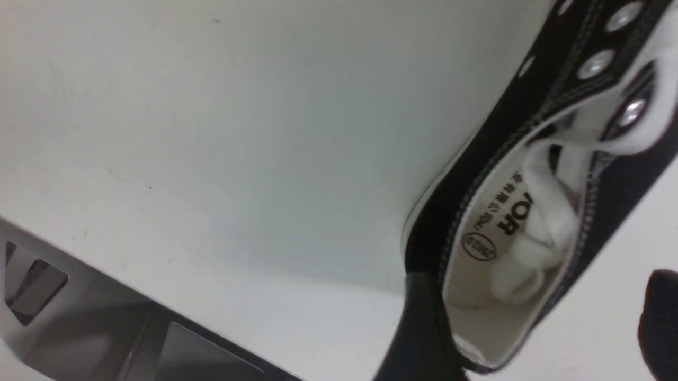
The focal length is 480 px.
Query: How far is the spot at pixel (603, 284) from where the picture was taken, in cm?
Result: Approximately 24.3 centimetres.
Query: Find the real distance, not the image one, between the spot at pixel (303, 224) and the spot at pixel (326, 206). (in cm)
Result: Around 1.5 centimetres, point to point.
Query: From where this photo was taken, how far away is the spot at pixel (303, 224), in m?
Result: Its depth is about 0.246 metres.
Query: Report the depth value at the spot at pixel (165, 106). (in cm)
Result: Around 23.6 centimetres.
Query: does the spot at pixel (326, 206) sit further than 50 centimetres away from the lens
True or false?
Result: false
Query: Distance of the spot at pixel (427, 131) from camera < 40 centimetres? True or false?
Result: true
